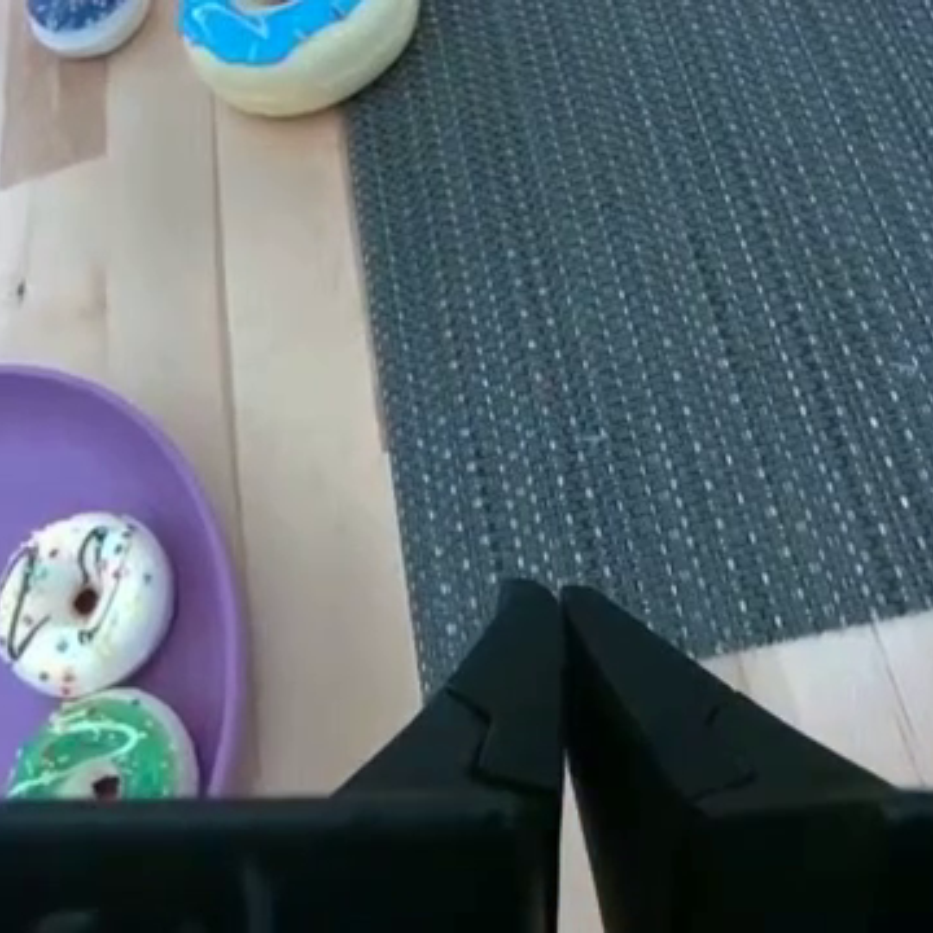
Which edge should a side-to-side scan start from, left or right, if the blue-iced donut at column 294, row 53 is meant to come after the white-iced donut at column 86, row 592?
left
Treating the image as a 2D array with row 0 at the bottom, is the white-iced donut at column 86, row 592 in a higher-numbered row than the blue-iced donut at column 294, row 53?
no
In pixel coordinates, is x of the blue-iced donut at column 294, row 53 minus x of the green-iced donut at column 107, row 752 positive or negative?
positive
